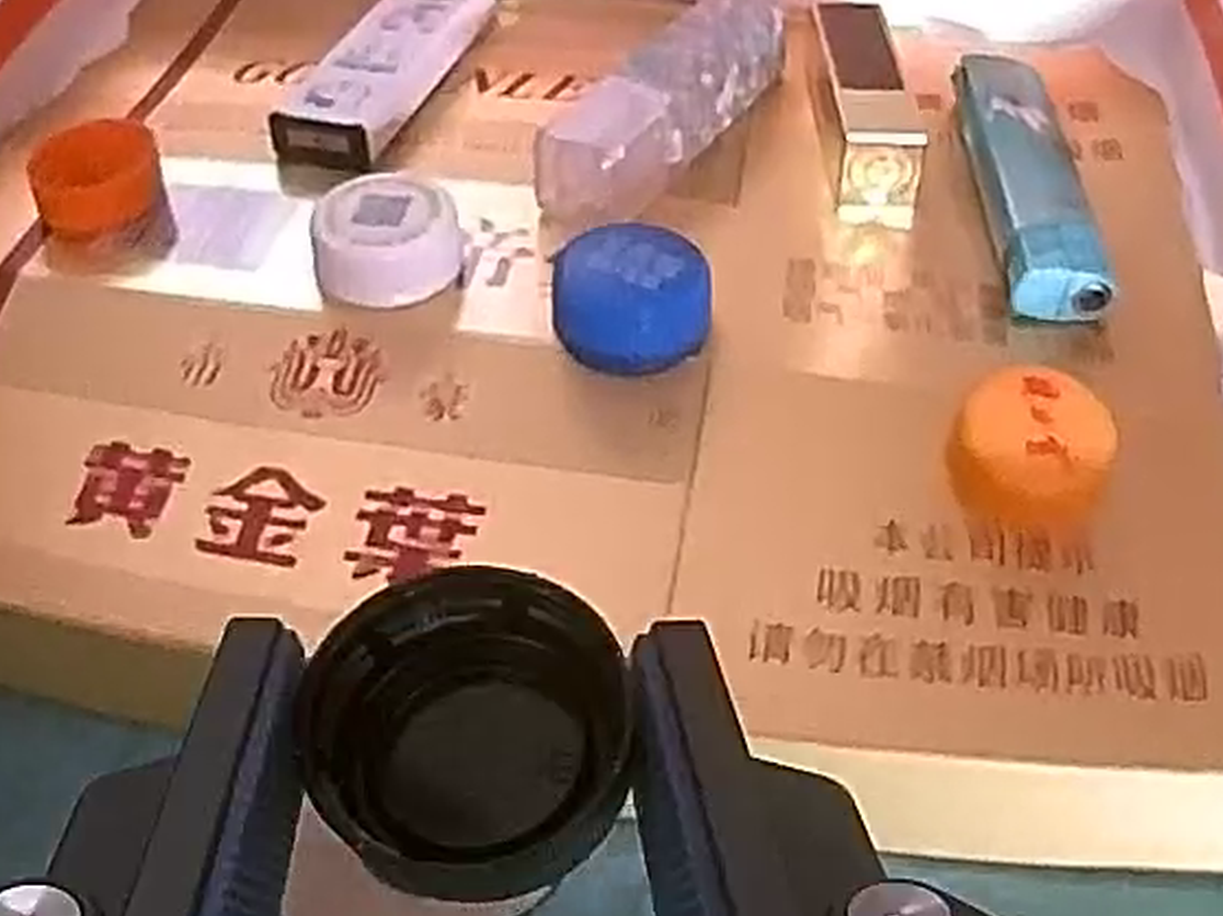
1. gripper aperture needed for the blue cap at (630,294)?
1.1 in
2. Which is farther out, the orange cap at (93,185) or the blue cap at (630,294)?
The orange cap
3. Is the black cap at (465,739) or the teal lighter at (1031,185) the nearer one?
The black cap
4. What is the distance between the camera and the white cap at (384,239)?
10.2 in
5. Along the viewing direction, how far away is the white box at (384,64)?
12.3 in
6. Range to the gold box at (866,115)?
10.8 in
